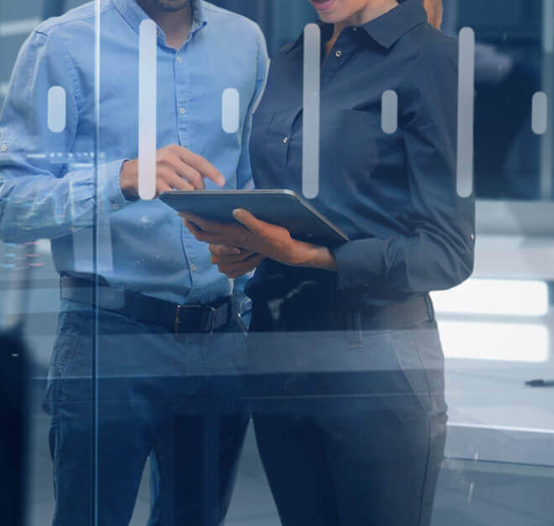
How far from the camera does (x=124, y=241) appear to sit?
1.52 meters

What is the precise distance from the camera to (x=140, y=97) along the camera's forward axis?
1500 millimetres

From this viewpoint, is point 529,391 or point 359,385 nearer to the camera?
point 359,385

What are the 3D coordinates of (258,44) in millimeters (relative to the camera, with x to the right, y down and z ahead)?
(-28, -333, 1547)

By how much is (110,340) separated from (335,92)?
1.63 feet

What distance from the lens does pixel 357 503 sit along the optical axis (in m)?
1.48

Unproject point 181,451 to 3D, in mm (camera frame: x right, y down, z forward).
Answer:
(-144, 282, 1565)

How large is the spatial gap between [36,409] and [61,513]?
0.52 feet

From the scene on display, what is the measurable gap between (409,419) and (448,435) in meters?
0.16

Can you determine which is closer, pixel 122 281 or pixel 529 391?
pixel 122 281

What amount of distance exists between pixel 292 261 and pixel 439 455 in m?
0.36

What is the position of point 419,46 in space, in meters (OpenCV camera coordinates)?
(0.20, -0.31, 1.45)

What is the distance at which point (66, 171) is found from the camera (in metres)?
1.50

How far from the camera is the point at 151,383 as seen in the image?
1.56 metres

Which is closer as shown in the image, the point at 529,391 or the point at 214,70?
the point at 214,70

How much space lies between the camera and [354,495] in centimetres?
149

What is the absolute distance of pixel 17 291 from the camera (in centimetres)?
156

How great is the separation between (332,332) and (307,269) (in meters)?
0.10

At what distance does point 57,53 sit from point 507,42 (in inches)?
29.2

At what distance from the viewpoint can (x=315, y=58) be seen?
149 cm

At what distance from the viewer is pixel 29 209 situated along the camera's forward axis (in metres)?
1.52
